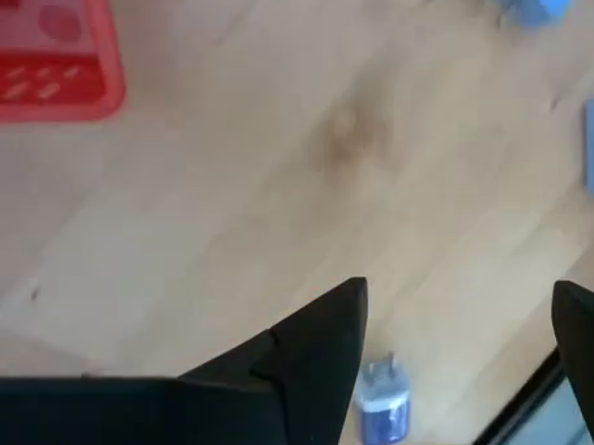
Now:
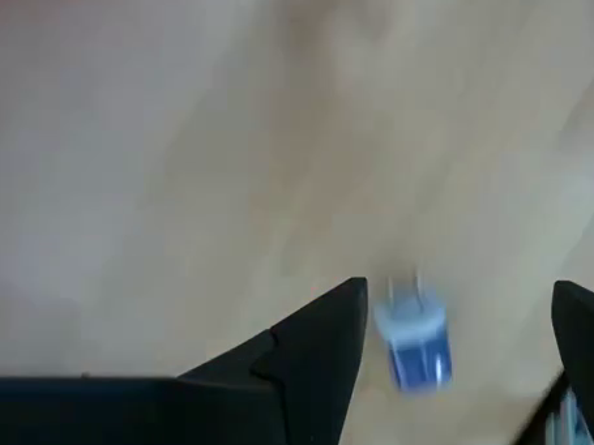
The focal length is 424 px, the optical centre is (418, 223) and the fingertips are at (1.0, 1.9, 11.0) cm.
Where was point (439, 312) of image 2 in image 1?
[406, 384]
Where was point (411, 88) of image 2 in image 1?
[412, 211]
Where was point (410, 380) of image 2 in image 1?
[376, 439]
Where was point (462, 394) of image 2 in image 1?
out of view
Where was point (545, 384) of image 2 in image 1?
[472, 436]
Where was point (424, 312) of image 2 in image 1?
[394, 383]
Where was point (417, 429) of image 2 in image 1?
out of view
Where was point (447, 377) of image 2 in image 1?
[404, 438]
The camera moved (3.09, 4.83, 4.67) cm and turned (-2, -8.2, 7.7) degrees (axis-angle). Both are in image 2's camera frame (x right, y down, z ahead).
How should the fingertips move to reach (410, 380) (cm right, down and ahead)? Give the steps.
Same point in image 1: (376, 439)
Lens distortion: small
Without the rotation = (376, 439) rotated by (2, 8.2, -7.7) degrees = (465, 420)
Disparity in x = 465 − 410 = 55 px
Pixels from centre = 465 − 418 = 47 px
Depth = (focal length × move right − pixels from centre × move ahead) ÷ disparity = (424 × 3.09 − 47 × 4.67) ÷ 55 = (1310.16 − 219.49) ÷ 55 = 1090.67 ÷ 55 = 19.8 cm
Right of the camera = (x − centre x) × depth ÷ focal length = (410 − 418) × 19.8 ÷ 424 = -0.4 cm
Down from the camera = (y − centre y) × depth ÷ focal length = (380 − 223) × 19.8 ÷ 424 = 7.3 cm
Offset = (right, down, depth) − fingertips = (-0.4, 7.3, 19.8) − (1.0, 1.9, 11.0) = (-1.4, 5.4, 8.8) cm
Would closing now pinch that exact spot? no
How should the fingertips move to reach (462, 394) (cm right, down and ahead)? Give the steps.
Same point in image 1: out of view, so can't triangulate
Depth by eye ≈ 23.7 cm
Right of the camera = (x − centre x) × depth ÷ focal length = (462 − 418) × 23.7 ÷ 424 = 2.5 cm
Down from the camera = (y − centre y) × depth ÷ focal length = (394 − 223) × 23.7 ÷ 424 = 9.6 cm
Offset = (right, down, depth) − fingertips = (2.5, 9.6, 23.7) − (1.0, 1.9, 11.0) = (1.5, 7.7, 12.7) cm
Would closing now pinch that exact spot? no
